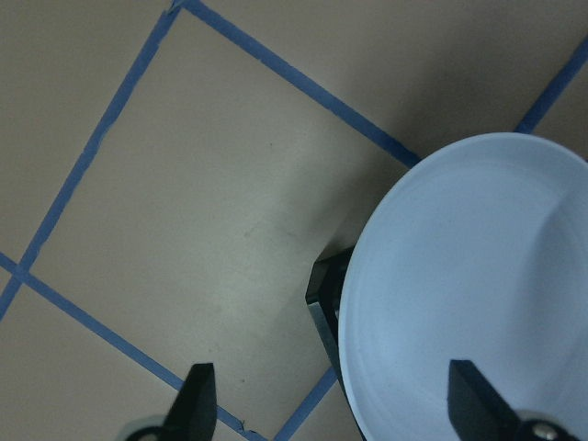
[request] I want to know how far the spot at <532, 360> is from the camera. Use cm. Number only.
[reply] 25.6
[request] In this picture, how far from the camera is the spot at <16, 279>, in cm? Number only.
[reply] 31.2
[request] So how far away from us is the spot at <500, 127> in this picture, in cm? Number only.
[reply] 26.4
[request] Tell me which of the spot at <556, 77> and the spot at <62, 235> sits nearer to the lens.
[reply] spot at <556, 77>
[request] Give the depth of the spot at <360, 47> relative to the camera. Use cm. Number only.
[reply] 26.6
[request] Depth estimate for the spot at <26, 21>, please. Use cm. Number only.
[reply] 28.2
